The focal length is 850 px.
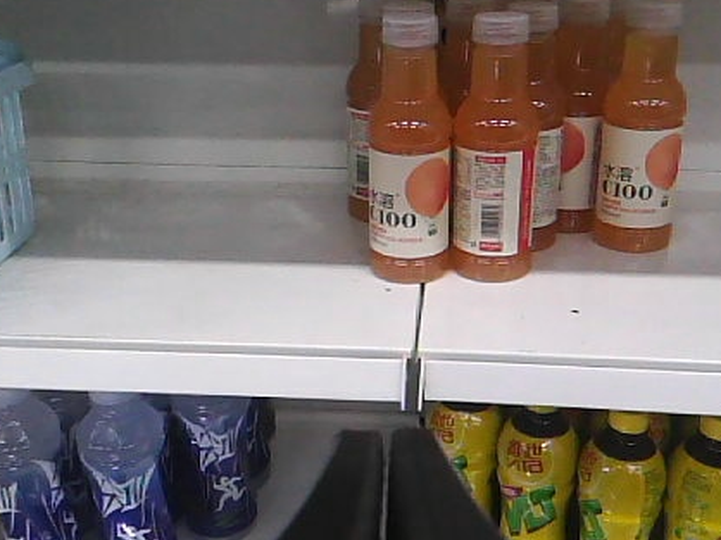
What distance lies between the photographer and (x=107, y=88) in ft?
2.881

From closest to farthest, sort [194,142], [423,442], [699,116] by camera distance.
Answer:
[423,442]
[699,116]
[194,142]

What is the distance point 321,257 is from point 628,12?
0.311 metres

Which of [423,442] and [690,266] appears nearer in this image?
[423,442]

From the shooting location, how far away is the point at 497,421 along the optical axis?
0.722m

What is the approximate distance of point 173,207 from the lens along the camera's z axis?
0.821 metres

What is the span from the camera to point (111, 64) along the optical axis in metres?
0.868

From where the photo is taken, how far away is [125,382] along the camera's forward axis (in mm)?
588

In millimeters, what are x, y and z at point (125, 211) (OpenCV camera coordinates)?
(-223, -56, 819)

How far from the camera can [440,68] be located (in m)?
0.639

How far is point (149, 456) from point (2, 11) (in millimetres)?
469

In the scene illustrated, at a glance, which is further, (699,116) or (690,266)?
(699,116)

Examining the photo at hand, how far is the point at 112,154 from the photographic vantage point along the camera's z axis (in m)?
0.899

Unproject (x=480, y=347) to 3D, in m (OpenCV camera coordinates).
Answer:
(0.080, 0.052, 0.571)

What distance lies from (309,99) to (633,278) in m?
0.373

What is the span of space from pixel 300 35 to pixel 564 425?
443 millimetres

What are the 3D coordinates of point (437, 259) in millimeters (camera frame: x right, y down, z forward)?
(59, -8, 660)

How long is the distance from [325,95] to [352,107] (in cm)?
11.4

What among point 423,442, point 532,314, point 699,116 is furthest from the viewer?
point 699,116

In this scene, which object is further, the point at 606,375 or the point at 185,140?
the point at 185,140

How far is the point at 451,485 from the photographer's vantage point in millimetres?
99

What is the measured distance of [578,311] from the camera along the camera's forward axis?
61.2cm

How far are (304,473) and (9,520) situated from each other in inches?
11.73
